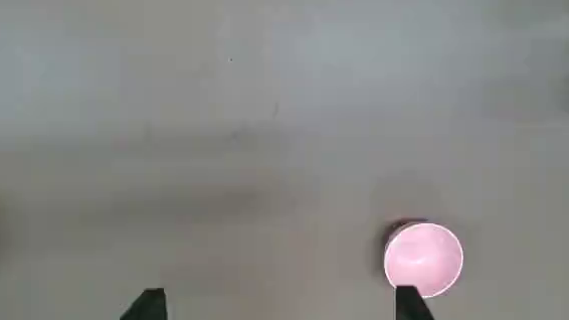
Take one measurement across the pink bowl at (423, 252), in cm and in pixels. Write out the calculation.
Actual span ≈ 11.6 cm
Opposite edges: (387, 245), (460, 271)
Span in pixels = √((460 − 387)² + (271 − 245)²) = 77 px
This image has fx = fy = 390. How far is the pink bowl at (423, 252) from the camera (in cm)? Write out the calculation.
Distance from the camera = focal length × actual span ÷ span in pixels = 390 × 11.6 ÷ 77 = 58.8 cm
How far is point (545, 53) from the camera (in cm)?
57.5
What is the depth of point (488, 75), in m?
0.58
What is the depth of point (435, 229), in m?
0.58
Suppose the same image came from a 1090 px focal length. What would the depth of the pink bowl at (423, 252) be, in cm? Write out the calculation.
Distance from the camera = focal length × actual span ÷ span in pixels = 1090 × 11.6 ÷ 77 = 164.2 cm
